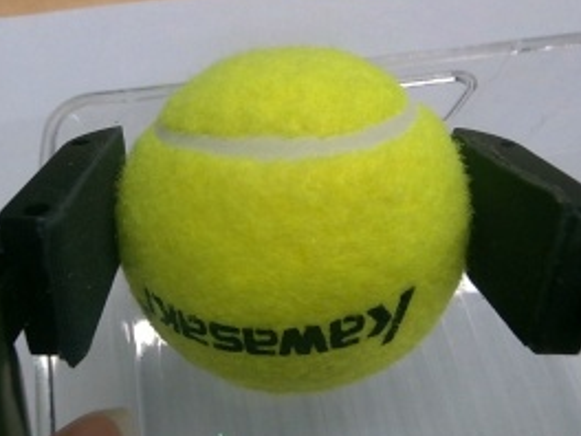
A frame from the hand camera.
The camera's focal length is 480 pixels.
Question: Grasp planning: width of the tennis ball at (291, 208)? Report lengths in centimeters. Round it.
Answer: approximately 7 cm

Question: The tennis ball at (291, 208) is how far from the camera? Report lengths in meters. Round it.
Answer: approximately 0.08 m

